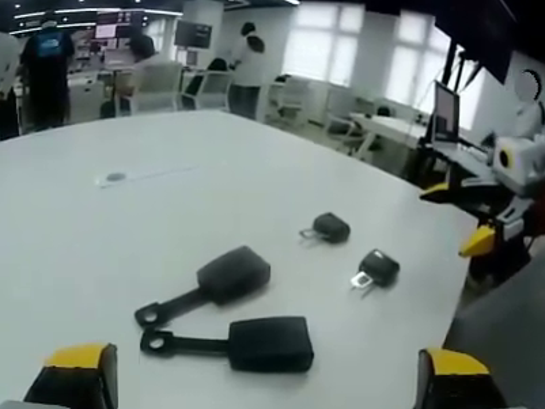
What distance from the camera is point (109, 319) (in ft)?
0.78

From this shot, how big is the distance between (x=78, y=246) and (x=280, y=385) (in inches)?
11.99

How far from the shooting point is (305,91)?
454.2 centimetres

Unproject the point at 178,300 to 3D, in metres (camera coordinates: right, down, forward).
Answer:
(-0.097, 0.100, 0.275)

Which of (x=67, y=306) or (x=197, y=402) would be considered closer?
(x=197, y=402)

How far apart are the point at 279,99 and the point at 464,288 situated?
4.42 meters

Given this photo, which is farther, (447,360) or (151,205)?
(151,205)

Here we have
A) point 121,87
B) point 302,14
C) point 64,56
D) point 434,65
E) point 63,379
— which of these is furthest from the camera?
point 302,14

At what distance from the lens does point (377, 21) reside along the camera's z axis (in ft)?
13.11

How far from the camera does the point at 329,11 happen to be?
14.511 feet

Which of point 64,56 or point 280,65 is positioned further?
point 280,65

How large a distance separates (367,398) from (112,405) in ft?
0.75

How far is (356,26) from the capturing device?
4239mm

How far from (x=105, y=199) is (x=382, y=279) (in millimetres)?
457

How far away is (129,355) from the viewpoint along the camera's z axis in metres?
0.21

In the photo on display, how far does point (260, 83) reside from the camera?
12.893 feet

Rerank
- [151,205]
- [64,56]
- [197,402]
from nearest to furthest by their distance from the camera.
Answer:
[197,402] < [151,205] < [64,56]

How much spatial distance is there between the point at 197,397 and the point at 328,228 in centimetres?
31.0

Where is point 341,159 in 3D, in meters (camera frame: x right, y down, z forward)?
(0.218, -0.141, 0.879)

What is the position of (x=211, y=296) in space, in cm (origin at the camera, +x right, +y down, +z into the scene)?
(-6.4, 9.8, 28.8)

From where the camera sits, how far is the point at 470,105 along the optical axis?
131.30 inches

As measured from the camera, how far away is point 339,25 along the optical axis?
4.42m

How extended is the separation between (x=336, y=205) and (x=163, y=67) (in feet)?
7.94
